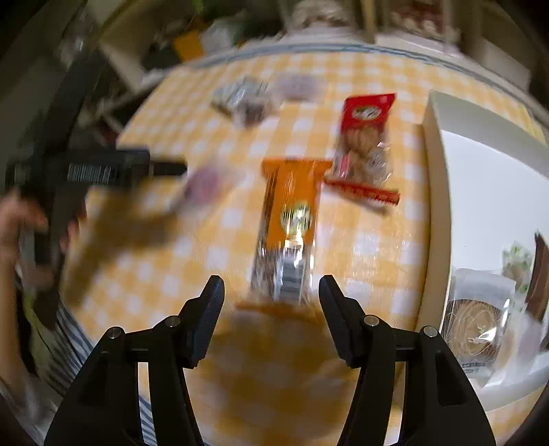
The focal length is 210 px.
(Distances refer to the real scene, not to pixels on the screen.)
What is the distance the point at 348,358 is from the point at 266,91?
0.257 m

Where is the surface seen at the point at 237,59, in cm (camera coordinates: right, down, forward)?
(-5.6, -29.1, 28.3)

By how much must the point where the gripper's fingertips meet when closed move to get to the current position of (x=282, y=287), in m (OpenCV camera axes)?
(0.008, 0.005, 0.007)

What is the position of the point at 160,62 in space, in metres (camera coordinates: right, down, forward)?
(-0.317, -0.471, 0.413)

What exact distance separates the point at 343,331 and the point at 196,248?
140 millimetres

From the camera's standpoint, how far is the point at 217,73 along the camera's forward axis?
10.98 inches

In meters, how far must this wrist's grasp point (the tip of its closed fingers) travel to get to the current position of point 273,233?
0.035

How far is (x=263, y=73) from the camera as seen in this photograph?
0.790 ft

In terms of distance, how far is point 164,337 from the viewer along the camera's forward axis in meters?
0.065

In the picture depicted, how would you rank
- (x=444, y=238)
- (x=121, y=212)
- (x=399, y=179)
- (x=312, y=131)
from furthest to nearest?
(x=121, y=212), (x=312, y=131), (x=399, y=179), (x=444, y=238)

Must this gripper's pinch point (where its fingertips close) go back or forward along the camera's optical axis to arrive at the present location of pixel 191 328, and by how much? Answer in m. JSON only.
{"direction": "back", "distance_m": 0.057}

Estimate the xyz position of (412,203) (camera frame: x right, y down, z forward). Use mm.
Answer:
(113, -17, 138)

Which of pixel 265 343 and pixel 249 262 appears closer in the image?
pixel 265 343

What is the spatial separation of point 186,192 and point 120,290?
13.2cm

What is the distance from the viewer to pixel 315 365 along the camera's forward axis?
4.68 inches

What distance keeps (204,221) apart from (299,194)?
0.288 feet

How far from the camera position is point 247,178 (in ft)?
0.610

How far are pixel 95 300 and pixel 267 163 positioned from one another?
0.262 m

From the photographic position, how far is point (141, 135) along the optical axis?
10.41 inches

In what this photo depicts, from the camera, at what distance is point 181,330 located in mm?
71

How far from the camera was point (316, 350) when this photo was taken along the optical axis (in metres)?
0.123

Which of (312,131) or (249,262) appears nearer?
(249,262)

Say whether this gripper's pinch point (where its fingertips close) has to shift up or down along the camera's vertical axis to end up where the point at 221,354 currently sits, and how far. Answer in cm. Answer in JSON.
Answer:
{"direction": "down", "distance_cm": 6.4}

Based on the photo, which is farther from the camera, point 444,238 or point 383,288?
point 383,288

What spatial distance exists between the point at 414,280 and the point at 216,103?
285mm

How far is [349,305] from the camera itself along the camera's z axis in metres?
0.085

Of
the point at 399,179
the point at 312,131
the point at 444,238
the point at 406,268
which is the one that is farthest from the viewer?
the point at 312,131
